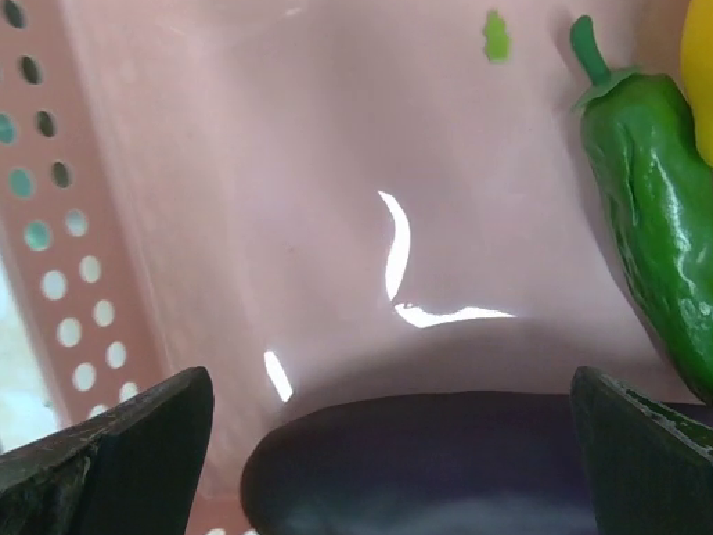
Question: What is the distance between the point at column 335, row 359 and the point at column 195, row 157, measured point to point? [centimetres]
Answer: 8 cm

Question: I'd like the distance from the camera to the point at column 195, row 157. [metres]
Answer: 0.20 m

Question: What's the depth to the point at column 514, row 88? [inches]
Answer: 7 in

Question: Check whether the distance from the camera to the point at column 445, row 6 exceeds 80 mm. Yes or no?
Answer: Yes

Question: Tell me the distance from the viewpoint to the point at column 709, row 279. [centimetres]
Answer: 15 cm

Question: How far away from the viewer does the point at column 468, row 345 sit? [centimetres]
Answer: 20 cm

